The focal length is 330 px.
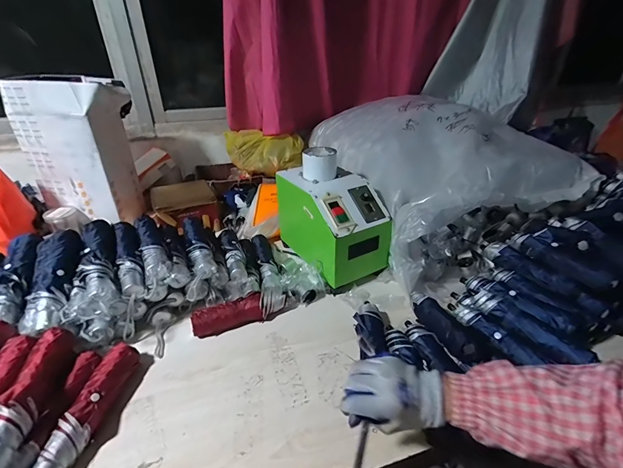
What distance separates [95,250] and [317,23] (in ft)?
3.34

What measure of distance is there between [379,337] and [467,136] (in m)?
0.55

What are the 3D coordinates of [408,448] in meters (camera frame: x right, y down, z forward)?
(0.145, 0.321, 0.490)

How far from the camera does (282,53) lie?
113.7 centimetres

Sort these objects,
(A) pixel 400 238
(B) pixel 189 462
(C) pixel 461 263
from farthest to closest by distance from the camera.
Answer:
(C) pixel 461 263 → (A) pixel 400 238 → (B) pixel 189 462

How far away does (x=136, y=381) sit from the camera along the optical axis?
0.60 metres

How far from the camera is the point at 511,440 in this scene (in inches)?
14.25

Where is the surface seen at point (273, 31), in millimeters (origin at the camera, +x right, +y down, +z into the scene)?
(-124, -664, 1077)

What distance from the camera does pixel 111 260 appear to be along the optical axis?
0.68 meters

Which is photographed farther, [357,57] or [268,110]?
[357,57]

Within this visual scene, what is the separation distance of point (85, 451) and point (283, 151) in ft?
3.17

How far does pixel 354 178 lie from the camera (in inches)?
32.96

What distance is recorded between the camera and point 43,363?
533mm

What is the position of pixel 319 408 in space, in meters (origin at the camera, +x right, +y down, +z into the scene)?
(0.014, 0.296, 0.556)

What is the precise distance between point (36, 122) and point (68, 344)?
2.135 ft

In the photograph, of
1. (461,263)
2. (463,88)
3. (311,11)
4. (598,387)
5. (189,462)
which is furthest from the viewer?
(463,88)

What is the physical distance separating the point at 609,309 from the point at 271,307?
0.67 metres

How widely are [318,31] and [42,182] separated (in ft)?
3.33

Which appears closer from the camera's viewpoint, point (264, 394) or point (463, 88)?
point (264, 394)

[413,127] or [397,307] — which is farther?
[413,127]

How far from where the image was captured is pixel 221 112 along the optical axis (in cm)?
123.2

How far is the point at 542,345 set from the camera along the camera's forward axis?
0.58 meters

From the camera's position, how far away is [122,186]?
3.381 ft
